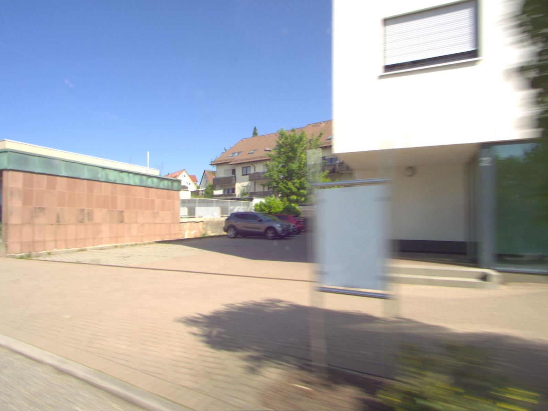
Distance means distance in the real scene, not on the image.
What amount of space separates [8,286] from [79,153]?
31.6 m

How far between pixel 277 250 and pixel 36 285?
8.78 m

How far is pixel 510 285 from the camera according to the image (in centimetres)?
655

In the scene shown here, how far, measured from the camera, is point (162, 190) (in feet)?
59.2

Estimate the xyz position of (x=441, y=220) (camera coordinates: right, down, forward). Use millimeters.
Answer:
(4742, 397, 9670)

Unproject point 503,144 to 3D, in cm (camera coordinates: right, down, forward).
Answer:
(457, -117, 685)

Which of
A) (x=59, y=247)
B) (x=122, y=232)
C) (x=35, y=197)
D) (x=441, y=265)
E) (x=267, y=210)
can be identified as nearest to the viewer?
(x=441, y=265)

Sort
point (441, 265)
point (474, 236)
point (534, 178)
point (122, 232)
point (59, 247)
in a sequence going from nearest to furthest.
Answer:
point (441, 265) → point (474, 236) → point (534, 178) → point (59, 247) → point (122, 232)

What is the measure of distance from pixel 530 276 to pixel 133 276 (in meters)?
8.15

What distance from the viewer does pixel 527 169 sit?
11.3 m

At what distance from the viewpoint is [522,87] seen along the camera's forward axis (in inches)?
94.7

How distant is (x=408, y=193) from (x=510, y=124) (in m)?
3.56

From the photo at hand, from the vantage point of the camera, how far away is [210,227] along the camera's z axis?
2229 centimetres

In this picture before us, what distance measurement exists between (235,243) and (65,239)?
7.51 metres

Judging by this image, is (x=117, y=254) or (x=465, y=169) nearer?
(x=465, y=169)

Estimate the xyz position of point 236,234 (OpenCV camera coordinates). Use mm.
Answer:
(-2333, 1727, 20558)

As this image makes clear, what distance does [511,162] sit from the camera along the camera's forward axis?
11300 millimetres

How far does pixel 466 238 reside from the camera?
9408 millimetres

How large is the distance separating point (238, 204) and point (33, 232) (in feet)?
59.6

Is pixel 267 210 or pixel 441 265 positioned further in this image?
pixel 267 210

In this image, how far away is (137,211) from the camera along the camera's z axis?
53.5 feet

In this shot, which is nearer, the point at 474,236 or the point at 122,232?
the point at 474,236

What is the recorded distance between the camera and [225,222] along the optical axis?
2091 centimetres
